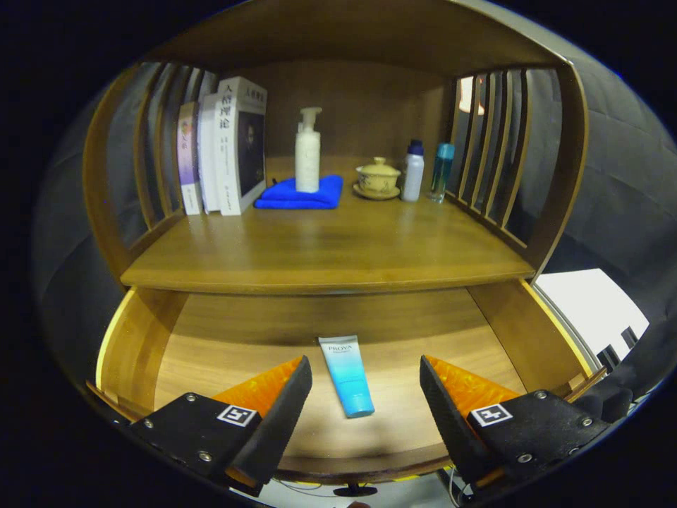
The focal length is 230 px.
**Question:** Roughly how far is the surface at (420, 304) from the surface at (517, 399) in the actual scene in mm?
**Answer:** 270

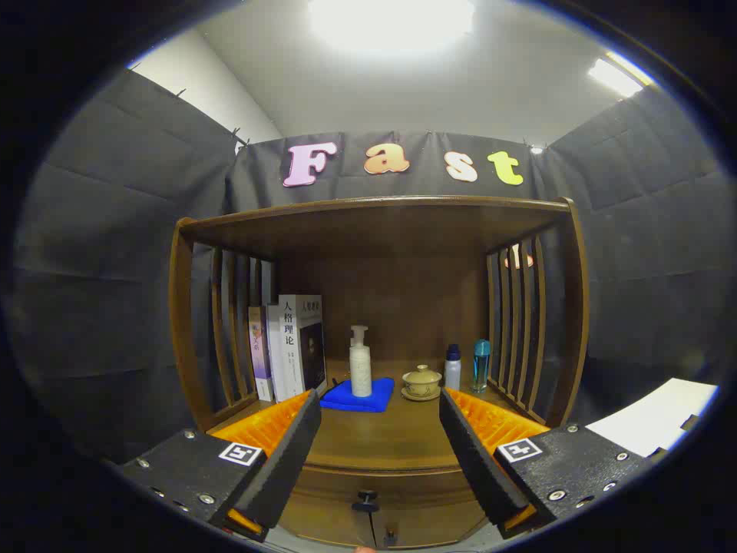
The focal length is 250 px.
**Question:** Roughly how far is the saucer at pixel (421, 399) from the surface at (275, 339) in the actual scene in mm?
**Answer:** 322

